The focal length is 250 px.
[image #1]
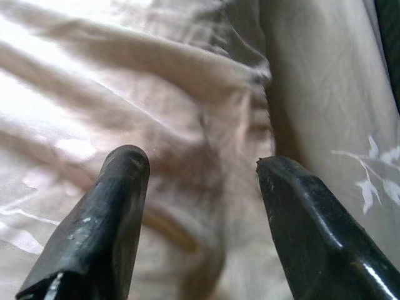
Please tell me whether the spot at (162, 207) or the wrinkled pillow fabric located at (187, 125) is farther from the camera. wrinkled pillow fabric located at (187, 125)
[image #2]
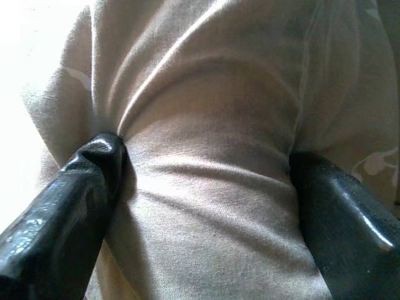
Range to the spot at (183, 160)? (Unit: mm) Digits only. 77
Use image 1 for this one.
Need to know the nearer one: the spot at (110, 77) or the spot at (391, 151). spot at (110, 77)
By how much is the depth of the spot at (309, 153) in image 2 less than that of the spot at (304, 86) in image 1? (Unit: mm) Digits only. 191
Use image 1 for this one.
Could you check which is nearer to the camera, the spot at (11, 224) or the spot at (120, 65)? spot at (11, 224)
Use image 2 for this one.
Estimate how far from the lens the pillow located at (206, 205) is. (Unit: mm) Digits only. 72
